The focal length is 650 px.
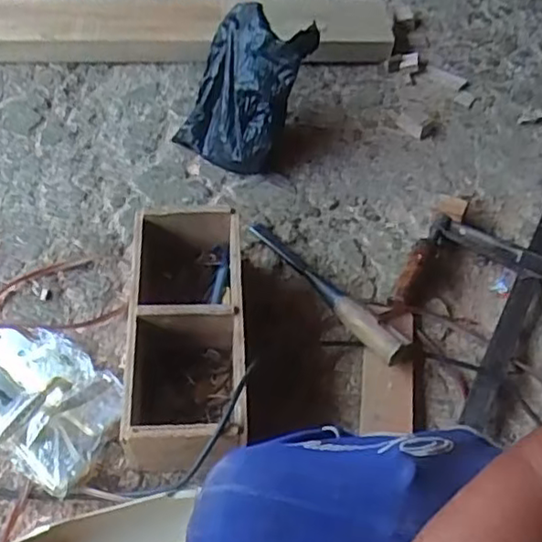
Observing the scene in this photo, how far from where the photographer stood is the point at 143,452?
64.5 cm

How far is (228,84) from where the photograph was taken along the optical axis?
93.2cm

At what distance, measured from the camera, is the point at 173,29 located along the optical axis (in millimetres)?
1084

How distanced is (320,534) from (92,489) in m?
0.341

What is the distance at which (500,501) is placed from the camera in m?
0.363

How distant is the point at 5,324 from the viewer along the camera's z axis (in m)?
0.780

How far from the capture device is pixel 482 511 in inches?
14.28

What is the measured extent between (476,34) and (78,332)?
2.942 ft

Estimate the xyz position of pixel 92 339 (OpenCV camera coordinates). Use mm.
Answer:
(-220, 85, 795)

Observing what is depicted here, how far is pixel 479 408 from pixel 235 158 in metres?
0.475

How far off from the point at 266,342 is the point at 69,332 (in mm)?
243

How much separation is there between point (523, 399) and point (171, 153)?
59.1 centimetres

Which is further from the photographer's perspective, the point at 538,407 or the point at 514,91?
the point at 514,91

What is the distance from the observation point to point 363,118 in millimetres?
1087

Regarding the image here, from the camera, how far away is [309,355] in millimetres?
783

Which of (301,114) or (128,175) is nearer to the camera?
(128,175)

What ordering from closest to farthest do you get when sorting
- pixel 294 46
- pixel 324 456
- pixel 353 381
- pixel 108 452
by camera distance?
pixel 324 456, pixel 108 452, pixel 353 381, pixel 294 46

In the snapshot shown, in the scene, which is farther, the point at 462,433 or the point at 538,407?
the point at 538,407

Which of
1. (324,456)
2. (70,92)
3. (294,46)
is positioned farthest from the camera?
(70,92)

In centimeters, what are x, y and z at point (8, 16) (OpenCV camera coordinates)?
(-41.0, -39.6, 103.0)

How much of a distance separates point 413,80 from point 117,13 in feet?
1.635

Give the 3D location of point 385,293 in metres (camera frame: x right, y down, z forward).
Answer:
(0.149, 0.031, 0.869)

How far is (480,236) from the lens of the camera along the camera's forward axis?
0.928 meters
